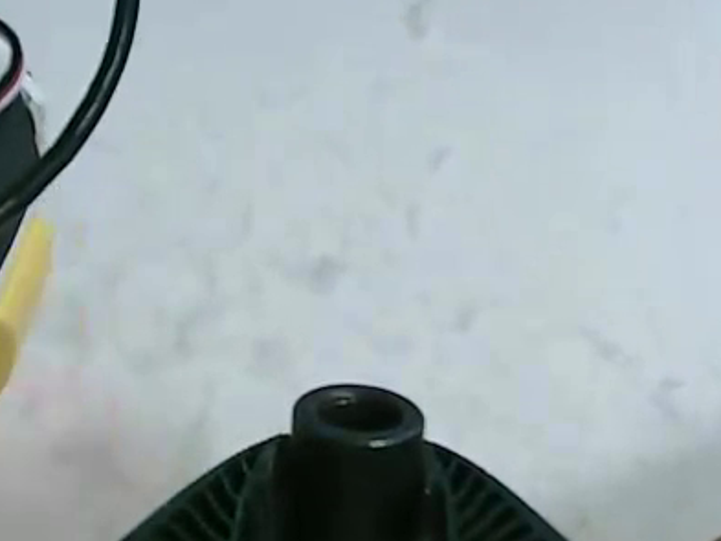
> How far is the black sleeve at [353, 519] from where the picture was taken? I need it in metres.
Maybe 0.119 m.
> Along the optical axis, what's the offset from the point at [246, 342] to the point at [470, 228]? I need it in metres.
Looks like 0.039 m.
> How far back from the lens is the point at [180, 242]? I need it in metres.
Around 0.247 m.
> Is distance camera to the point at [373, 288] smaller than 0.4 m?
Yes.
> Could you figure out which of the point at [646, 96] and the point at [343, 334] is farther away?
I think the point at [646, 96].
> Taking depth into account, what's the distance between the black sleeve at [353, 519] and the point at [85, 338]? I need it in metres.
They're about 0.127 m apart.
